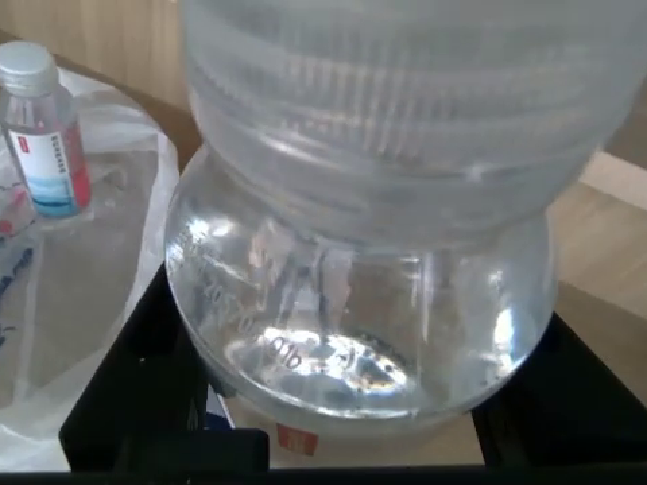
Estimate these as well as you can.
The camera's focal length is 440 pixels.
Operator: To pick up the small bottle near (34, 105), how wide is it across (millimeters)?
Robot: About 55mm.
Operator: Tell me which of the small bottle near (34, 105) and the bag is more distant from the lens.
Robot: The bag.
Operator: dist the small bottle near (34, 105) to the bag near (12, 288) (millimeters)?
Robot: About 175mm.
Operator: Along whichever side is longest, how long is the small bottle near (34, 105) (millimeters)?
Robot: About 150mm.
